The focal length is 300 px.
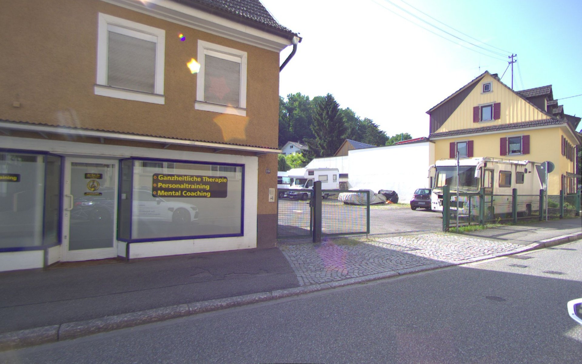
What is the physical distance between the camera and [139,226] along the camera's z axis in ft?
20.4

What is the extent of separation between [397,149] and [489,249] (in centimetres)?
2015

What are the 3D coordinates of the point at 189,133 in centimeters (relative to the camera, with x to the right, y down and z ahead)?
(-235, -110, 675)

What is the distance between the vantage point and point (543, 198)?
62.1 feet

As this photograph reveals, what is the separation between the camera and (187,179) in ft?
22.2

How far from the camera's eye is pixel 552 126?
2061 cm

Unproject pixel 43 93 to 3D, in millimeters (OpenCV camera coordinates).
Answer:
(-4524, -1575, 5400)

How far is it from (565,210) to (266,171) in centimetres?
2106

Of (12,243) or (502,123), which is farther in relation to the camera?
(502,123)

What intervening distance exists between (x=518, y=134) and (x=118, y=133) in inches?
1020

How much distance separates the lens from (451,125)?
25.2m

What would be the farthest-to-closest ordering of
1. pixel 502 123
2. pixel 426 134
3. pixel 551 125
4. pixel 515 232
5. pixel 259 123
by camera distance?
1. pixel 426 134
2. pixel 502 123
3. pixel 551 125
4. pixel 515 232
5. pixel 259 123

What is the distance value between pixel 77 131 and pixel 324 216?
10.5 metres

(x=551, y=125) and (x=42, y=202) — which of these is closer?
(x=42, y=202)

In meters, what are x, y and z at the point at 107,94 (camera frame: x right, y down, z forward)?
(-3.69, -1.71, 5.92)

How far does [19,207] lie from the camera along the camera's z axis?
5.25m

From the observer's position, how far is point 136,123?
620 cm

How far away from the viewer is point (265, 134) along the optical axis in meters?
7.79

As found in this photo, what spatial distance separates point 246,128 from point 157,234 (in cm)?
313

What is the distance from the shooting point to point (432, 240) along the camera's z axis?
9337 millimetres

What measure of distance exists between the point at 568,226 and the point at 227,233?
13.9m

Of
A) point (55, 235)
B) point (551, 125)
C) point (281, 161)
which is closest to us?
point (55, 235)

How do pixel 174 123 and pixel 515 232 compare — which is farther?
pixel 515 232
